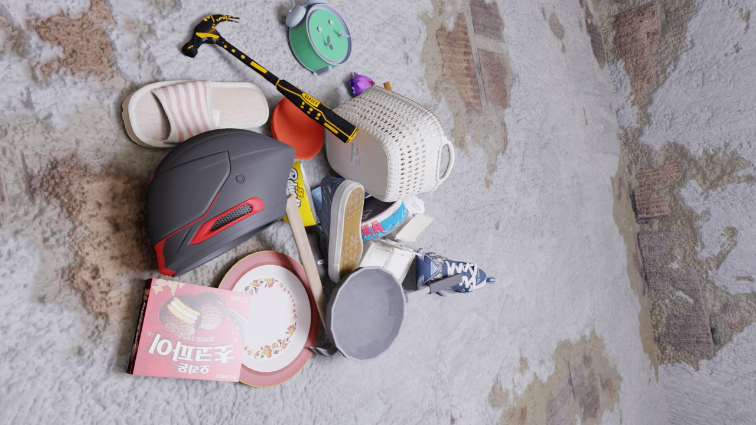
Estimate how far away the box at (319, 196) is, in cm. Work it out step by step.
Edges: (315, 209), (369, 193)
True span across the line of sight ~ 11.5 cm
Span in pixels = sqrt((369 - 315)**2 + (209 - 193)**2) = 56 px
Focal length ~ 540 px
Depth = focal length * true span / span in pixels = 540 * 11.5 / 56 = 110.9 cm
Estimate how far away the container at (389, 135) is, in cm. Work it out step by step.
Edges: (325, 148), (454, 148)
True span across the line of sight ~ 24.9 cm
Span in pixels = 454 - 325 = 129 px
Depth = focal length * true span / span in pixels = 540 * 24.9 / 129 = 104.2 cm
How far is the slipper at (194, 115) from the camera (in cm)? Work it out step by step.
Edges: (124, 123), (263, 93)
True span across the line of sight ~ 23.0 cm
Span in pixels = sqrt((263 - 124)**2 + (123 - 93)**2) = 142 px
Depth = focal length * true span / span in pixels = 540 * 23.0 / 142 = 87.5 cm
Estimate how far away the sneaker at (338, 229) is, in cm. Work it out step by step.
Edges: (340, 177), (338, 282)
True span across the line of sight ~ 19.4 cm
Span in pixels = sqrt((340 - 338)**2 + (282 - 177)**2) = 105 px
Depth = focal length * true span / span in pixels = 540 * 19.4 / 105 = 99.8 cm
